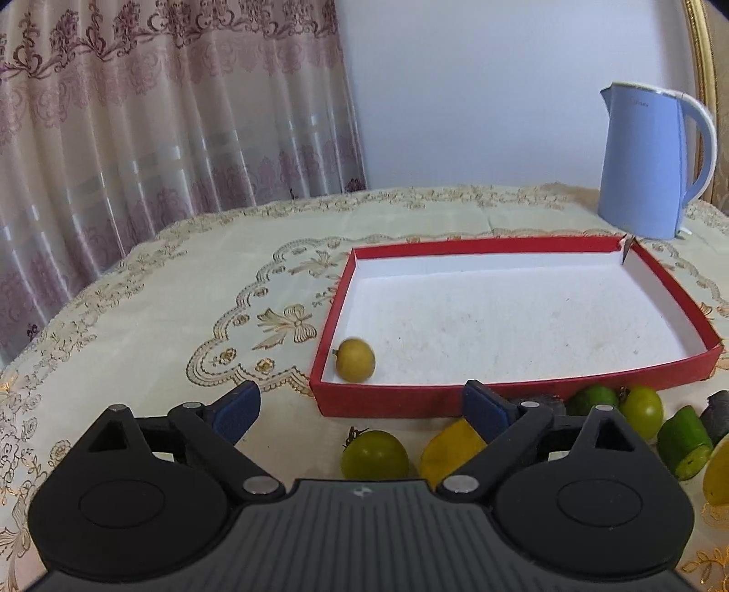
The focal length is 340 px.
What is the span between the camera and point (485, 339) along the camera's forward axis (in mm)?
252

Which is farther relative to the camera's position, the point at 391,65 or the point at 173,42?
the point at 391,65

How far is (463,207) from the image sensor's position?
0.512m

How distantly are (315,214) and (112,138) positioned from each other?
0.642m

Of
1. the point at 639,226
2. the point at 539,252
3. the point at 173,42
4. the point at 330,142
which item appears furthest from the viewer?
the point at 330,142

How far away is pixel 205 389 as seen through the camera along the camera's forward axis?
0.250 metres

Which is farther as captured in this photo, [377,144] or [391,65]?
[377,144]

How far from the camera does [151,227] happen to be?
0.809 metres

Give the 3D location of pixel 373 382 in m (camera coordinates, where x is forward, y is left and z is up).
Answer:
(0.234, -0.008, -0.056)

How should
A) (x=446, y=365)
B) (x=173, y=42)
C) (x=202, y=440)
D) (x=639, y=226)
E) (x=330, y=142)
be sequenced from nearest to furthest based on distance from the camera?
(x=202, y=440) < (x=446, y=365) < (x=639, y=226) < (x=173, y=42) < (x=330, y=142)

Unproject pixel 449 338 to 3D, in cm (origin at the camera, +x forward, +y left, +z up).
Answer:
(26.0, -6.9, -2.8)

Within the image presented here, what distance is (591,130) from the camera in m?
0.872

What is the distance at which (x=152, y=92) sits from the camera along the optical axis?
64.8cm

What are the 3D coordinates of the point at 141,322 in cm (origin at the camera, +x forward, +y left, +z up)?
(35.4, 26.9, -2.4)

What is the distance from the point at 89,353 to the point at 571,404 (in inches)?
18.67

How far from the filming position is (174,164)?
77.5 cm

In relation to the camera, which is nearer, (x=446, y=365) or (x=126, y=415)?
(x=126, y=415)

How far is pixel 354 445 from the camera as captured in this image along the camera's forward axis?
16.4cm

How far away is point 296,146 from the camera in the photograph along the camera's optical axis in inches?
44.83

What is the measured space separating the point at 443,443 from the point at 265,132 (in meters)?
1.088

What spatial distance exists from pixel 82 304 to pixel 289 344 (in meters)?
0.426

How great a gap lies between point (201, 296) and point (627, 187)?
610 millimetres

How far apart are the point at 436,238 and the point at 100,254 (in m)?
0.793
